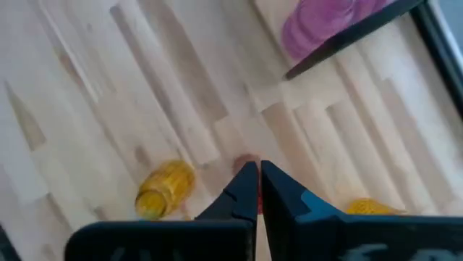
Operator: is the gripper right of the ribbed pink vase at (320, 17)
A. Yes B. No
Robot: B. No
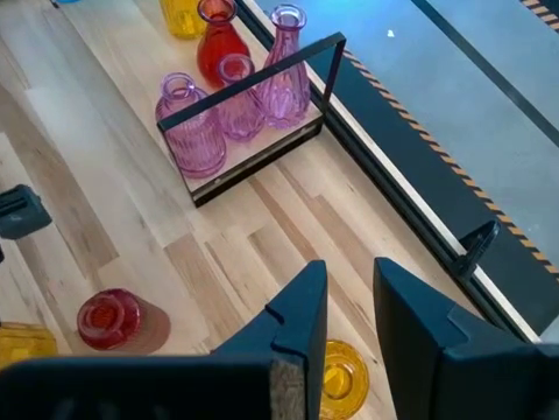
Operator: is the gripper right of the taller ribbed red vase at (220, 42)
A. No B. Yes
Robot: B. Yes
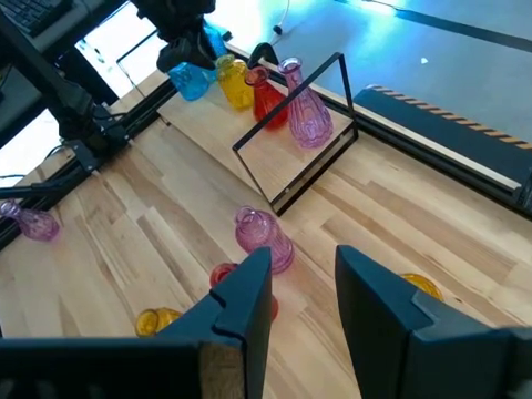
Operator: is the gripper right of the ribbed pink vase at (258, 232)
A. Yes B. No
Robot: A. Yes
